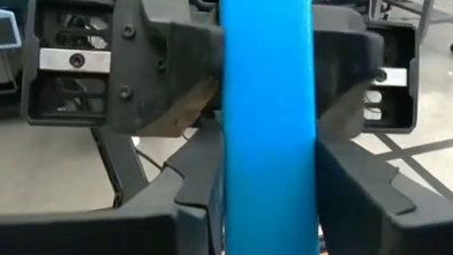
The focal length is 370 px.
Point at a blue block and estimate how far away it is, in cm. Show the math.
Position in the image: (267, 95)
Endpoints: (221, 126), (315, 125)
Size in pixels = √((315 - 221)² + (126 - 125)²) = 94 px
True size ≈ 2.3 cm
Depth = focal length × true size / size in pixels = 370 × 2.3 / 94 = 9.1 cm
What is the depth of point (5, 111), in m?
2.446
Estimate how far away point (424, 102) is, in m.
2.844
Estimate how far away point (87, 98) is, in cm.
16.4
